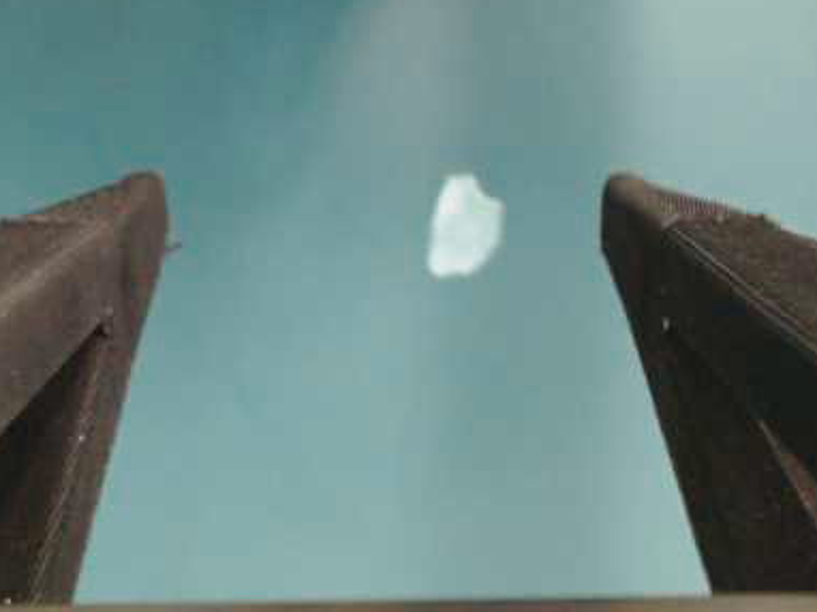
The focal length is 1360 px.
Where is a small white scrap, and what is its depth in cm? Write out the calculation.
Position in the image: (465, 230)
Endpoints: (463, 277), (471, 174)
Apparent size = sqrt((471 - 463)^2 + (277 - 174)^2) = 103 px
Real size ≈ 1.9 cm
Depth = focal length * real size / apparent size = 1360 * 1.9 / 103 = 25.1 cm
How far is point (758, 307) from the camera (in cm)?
11.5
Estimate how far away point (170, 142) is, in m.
0.249
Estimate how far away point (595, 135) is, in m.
0.252
